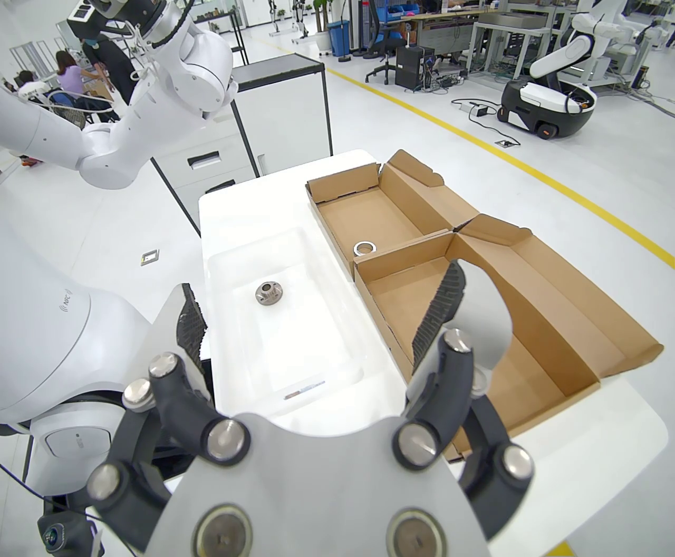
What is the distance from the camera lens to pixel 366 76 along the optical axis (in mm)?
3486

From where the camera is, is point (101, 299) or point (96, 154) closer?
point (101, 299)

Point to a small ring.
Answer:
(364, 246)

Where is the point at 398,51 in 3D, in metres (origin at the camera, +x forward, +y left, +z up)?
(3.054, -0.921, 2.705)

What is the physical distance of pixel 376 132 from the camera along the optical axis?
2.49m

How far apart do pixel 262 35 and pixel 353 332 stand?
262.67 inches

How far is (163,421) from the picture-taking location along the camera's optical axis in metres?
0.06

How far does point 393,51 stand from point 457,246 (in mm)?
4590

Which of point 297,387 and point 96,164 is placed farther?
point 96,164

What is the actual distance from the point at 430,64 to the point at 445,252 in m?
3.59

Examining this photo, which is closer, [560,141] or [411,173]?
[411,173]

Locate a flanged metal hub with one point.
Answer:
[269, 294]

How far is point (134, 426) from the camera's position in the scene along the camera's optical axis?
0.07m

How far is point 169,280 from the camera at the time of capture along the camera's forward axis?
1514 mm

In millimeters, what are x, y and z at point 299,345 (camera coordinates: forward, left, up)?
(449, 48, -139)

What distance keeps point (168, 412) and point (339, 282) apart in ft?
1.54

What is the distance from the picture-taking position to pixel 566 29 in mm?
2346

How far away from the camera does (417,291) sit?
0.49m

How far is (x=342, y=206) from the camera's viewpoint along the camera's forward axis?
0.70 m
